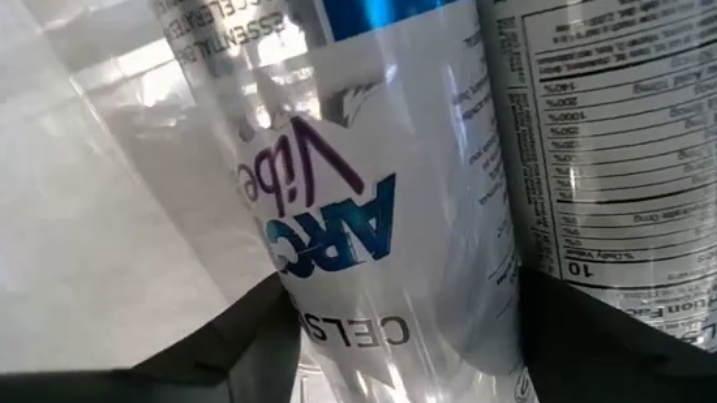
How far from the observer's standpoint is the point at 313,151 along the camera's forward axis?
66 millimetres

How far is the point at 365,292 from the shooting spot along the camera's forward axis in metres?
0.07

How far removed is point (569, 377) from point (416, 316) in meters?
0.03

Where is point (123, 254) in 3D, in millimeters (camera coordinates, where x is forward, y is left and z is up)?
(116, 64, -15)

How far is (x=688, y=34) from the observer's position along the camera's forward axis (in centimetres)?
6.5

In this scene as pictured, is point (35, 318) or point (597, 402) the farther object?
point (35, 318)

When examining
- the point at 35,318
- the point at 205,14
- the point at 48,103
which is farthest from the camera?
the point at 35,318

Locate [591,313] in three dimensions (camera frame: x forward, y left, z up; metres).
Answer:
(0.074, -0.042, -0.020)

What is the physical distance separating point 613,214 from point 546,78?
0.03 m

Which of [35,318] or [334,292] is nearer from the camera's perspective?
[334,292]

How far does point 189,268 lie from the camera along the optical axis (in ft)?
0.39

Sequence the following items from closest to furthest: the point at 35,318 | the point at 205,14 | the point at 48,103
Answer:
the point at 205,14
the point at 48,103
the point at 35,318

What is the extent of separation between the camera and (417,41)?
6.3 centimetres

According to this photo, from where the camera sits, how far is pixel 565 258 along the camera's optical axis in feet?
0.28

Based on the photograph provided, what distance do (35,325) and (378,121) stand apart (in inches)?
4.79

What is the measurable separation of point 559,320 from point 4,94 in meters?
0.13

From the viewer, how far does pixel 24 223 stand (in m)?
0.11

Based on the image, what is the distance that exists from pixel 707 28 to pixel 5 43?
0.445ft

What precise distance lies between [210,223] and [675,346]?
0.10 m

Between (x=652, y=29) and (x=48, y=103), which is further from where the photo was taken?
(x=48, y=103)

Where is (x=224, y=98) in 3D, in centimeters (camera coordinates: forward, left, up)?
(6.8, 2.1, 1.6)

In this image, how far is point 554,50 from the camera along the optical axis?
70 mm

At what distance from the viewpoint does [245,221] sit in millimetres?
116
